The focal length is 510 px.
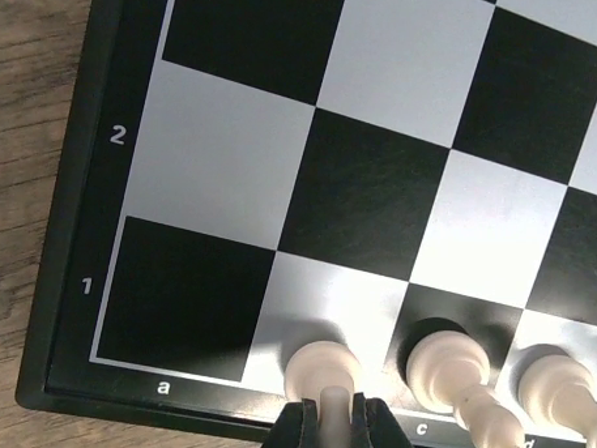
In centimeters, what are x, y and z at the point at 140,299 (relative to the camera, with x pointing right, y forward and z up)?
(-3.3, 11.0, -1.6)

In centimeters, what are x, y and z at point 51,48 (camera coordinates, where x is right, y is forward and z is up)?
(-5.3, 11.4, 3.7)

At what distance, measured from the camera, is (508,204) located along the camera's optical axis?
0.382 feet

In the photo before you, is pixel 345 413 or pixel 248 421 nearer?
pixel 345 413

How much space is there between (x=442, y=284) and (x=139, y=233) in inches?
2.69

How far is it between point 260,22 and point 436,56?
3.8cm

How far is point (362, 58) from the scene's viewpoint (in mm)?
107

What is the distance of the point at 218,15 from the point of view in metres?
0.102

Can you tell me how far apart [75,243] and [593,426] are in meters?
0.116

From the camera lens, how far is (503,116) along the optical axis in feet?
0.369

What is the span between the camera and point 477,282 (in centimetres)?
11.9

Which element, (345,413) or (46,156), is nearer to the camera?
(345,413)

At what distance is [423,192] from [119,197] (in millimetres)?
64

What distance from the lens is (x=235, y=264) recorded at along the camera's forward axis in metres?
0.111

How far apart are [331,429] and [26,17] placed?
0.104m

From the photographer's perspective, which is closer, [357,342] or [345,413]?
[345,413]

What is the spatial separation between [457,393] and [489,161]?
0.171 feet

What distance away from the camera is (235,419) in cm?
11.7

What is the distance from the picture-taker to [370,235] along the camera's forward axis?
114mm

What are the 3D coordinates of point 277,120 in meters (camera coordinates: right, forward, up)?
(-0.004, 0.107, 0.021)

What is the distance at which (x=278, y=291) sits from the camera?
0.113 metres
